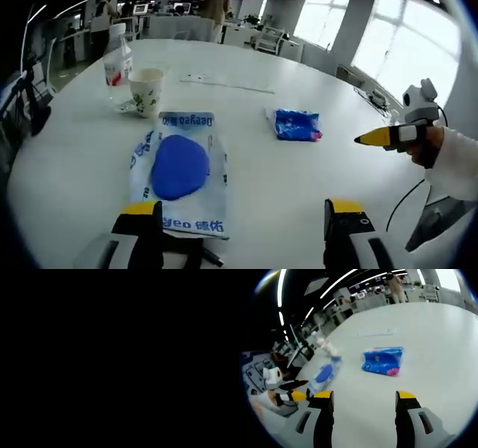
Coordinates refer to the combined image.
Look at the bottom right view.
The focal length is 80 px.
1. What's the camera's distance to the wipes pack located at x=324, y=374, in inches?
12.7
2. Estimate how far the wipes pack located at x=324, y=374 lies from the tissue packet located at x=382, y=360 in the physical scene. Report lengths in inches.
10.1
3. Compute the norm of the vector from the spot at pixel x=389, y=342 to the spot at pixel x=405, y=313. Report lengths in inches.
12.4
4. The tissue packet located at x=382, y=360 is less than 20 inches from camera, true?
Yes
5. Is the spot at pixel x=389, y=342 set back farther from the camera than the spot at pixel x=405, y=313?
No
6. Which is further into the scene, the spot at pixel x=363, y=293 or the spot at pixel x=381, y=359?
spot at pixel x=363, y=293
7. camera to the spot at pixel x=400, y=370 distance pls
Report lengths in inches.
8.2
